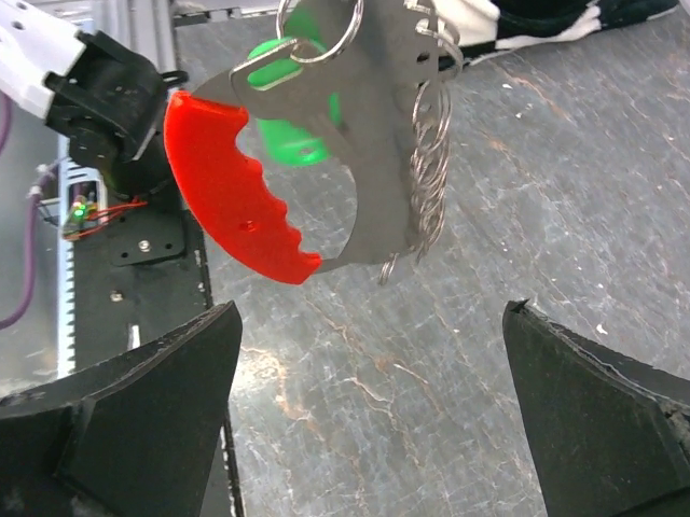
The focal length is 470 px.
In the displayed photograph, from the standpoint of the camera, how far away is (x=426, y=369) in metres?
0.412

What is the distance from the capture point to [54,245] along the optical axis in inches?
18.17

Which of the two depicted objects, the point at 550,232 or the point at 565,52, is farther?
the point at 565,52

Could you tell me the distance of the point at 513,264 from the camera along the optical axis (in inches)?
17.98

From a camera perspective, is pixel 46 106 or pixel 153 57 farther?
pixel 153 57

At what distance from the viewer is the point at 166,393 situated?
0.323ft

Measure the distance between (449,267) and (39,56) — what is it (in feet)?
1.222

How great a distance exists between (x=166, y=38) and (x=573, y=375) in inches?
24.83

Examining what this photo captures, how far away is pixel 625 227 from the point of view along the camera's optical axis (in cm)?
47.5

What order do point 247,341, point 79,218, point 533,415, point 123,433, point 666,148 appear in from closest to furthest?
1. point 123,433
2. point 533,415
3. point 247,341
4. point 79,218
5. point 666,148

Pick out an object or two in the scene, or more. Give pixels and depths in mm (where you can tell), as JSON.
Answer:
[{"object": "red tag", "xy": [234, 194], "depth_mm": 141}, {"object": "short grey chain", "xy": [428, 161]}, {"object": "green key", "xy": [293, 140], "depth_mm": 139}]

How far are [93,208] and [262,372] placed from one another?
238 millimetres

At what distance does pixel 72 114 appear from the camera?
1.196ft

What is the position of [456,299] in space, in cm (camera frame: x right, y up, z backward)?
(10.7, -4.0, -44.0)

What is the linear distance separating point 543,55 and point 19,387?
0.669 meters

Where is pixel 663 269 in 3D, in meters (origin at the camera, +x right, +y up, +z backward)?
(0.328, -0.012, -0.455)

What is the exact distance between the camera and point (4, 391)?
40.2 centimetres

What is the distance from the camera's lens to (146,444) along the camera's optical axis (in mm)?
90
